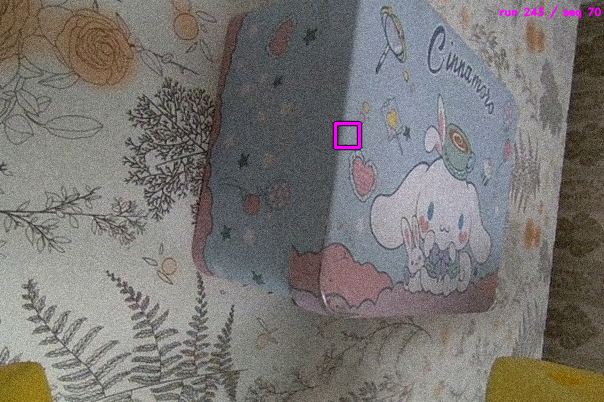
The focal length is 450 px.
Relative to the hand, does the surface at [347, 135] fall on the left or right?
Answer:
Right
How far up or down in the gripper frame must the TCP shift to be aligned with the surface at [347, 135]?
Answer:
1.2 inches up
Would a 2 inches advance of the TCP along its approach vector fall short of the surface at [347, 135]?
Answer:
Yes
